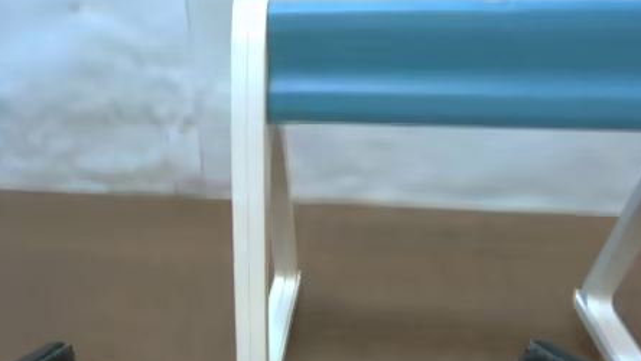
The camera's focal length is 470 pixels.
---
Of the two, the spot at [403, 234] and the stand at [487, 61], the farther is the spot at [403, 234].
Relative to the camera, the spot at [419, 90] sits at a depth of 279 millimetres.
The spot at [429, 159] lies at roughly 612 millimetres from the camera.
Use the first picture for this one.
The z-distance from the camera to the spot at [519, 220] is 600 millimetres.
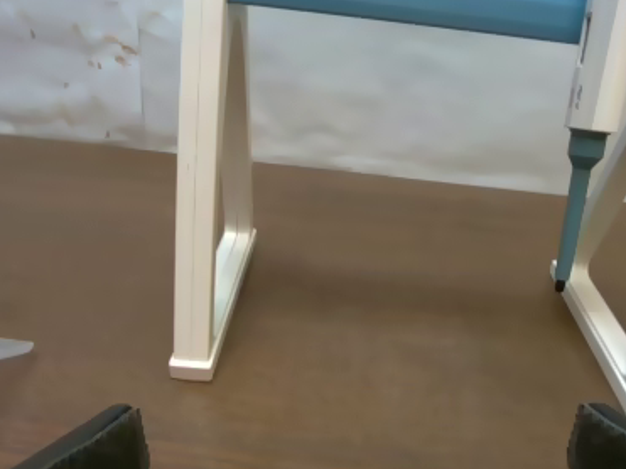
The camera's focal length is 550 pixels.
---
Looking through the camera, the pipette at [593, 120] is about 258 millimetres away.
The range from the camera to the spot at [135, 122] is 637 millimetres.
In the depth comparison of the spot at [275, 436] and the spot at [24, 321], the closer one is the spot at [275, 436].
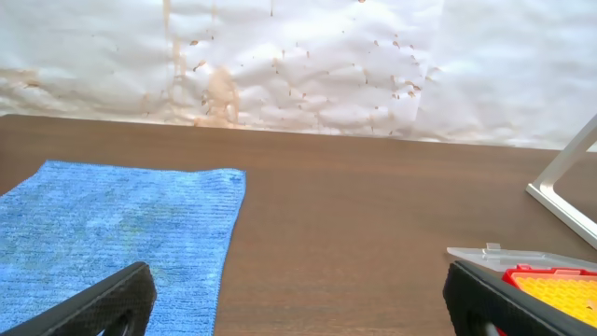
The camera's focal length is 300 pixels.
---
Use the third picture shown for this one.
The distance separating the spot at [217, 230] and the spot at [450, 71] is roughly 522 millimetres.
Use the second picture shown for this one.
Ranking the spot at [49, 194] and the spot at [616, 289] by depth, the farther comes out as the spot at [49, 194].
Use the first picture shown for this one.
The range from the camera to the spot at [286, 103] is 286 millimetres.
